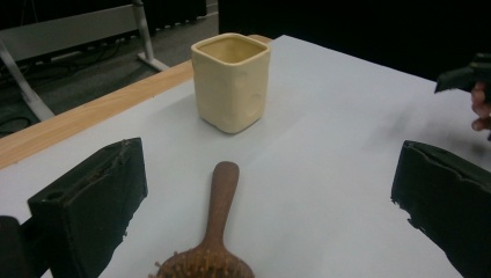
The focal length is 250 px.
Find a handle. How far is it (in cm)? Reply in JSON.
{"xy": [226, 172], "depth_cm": 28.5}
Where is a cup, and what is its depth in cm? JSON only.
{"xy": [231, 57], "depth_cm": 35.9}
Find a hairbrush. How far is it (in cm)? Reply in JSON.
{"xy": [206, 261], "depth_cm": 20.9}
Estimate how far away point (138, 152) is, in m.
0.081
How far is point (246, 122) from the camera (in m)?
0.354
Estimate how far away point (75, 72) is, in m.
1.708
